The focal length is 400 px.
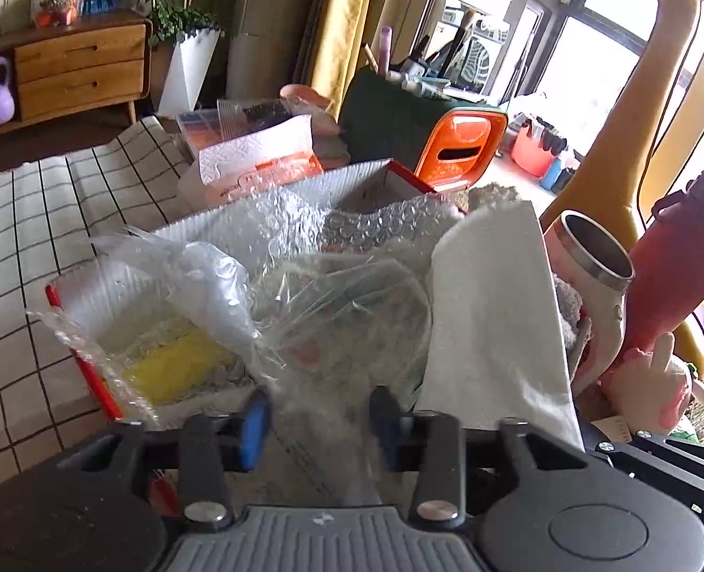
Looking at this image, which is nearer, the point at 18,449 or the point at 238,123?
the point at 18,449

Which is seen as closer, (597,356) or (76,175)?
(597,356)

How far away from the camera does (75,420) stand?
199mm

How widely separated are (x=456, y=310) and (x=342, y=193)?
172 mm

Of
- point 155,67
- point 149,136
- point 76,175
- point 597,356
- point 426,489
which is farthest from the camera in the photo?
point 155,67

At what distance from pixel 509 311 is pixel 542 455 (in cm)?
8.0

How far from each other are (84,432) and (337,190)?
9.81 inches

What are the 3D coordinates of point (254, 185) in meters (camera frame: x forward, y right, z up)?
(0.305, -0.078, 0.081)

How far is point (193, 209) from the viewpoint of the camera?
0.313m

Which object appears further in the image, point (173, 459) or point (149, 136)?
point (149, 136)

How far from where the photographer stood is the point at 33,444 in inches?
6.95

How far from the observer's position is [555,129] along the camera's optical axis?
2.245 meters

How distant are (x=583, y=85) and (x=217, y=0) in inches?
89.17

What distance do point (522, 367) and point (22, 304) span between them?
0.344 m

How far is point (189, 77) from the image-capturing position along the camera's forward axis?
133.7 cm

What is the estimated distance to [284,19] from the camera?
4.215 ft

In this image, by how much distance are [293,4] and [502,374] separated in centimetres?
160.4

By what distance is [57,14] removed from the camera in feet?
2.800

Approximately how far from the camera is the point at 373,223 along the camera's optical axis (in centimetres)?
24.9

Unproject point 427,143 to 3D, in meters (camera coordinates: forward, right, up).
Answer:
(0.391, 0.080, 0.149)

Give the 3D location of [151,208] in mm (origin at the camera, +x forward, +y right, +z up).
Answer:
(345, -193, 77)

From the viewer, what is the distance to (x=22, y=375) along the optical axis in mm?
202

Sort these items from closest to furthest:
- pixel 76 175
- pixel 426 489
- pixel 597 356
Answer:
pixel 426 489 → pixel 597 356 → pixel 76 175
